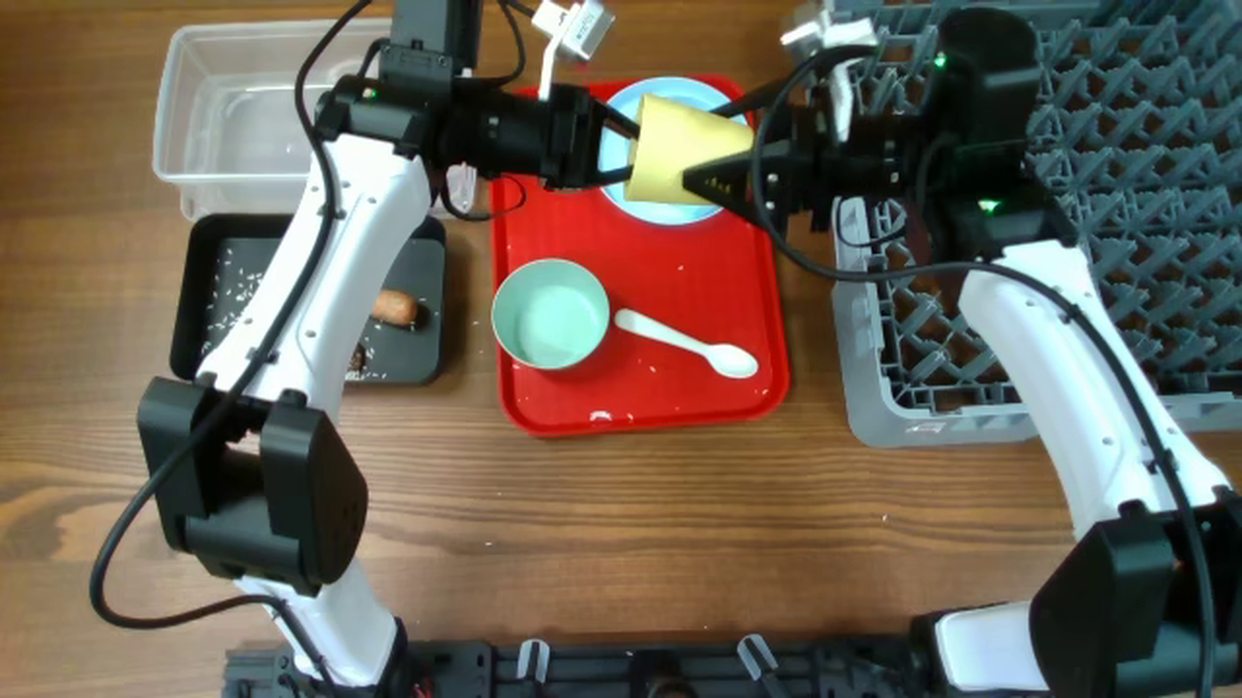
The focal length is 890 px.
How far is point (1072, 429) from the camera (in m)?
0.464
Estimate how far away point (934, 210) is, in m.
0.562
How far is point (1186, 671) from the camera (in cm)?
43.8
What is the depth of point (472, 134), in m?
0.619
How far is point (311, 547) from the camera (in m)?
0.463
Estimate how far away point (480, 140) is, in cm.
62.1
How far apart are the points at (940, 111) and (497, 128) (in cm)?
29.4
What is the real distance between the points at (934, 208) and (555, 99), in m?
0.258
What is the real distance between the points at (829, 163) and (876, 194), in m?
0.061
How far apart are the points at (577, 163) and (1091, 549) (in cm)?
40.2
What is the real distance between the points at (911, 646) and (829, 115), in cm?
41.9
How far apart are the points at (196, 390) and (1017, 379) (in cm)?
44.8
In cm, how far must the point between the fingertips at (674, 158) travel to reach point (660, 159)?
1.2
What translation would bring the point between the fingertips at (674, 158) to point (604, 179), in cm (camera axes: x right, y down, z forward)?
-5.2, 2.0, -2.0
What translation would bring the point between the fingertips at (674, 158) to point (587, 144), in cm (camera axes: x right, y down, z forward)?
-6.4, -0.5, -2.1
